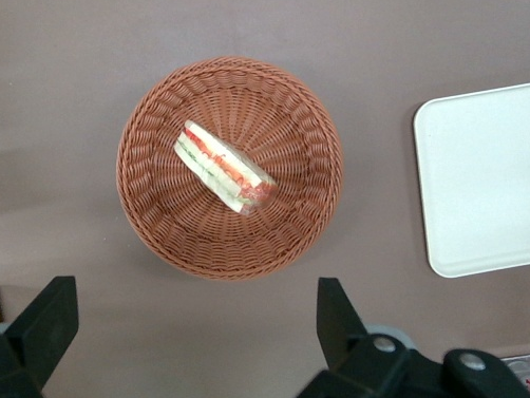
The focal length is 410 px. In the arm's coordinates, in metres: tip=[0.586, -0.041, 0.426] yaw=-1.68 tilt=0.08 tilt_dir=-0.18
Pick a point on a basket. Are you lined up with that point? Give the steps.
Basket: at (257, 107)
Where the gripper would land: (217, 172)
Gap right in the image ≈ 0.054 m
Gap up in the image ≈ 0.079 m
Image right, in the arm's axes = (cos(yaw), sin(yaw)) = (cos(-1.68), sin(-1.68)) = (-0.109, -0.994)
Image up, in the arm's axes = (-sin(yaw), cos(yaw)) = (0.994, -0.109)
Move = gap right × image right + gap up × image up = 0.054 × (-0.109, -0.994) + 0.079 × (0.994, -0.109) = (0.073, -0.062) m
New position = tip + move = (0.586, -0.041) + (0.073, -0.062) = (0.659, -0.103) m
Distance to move = √(0.073² + (-0.062)²) = 0.096 m
Lined up (within 0.02 m)? 0.096 ≥ 0.02, so no
